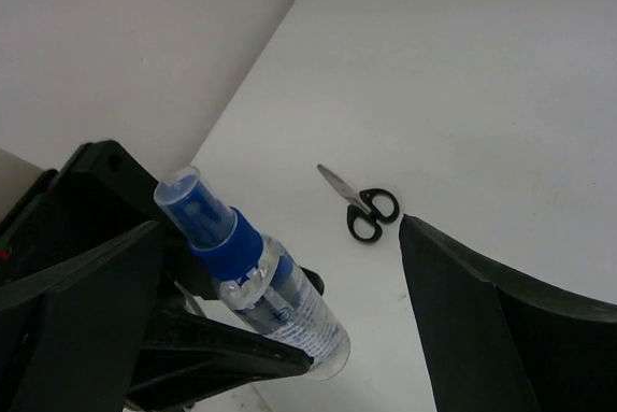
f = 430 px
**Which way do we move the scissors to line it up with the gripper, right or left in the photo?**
left

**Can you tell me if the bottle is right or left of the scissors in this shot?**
left

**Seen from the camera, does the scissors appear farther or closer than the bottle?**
farther

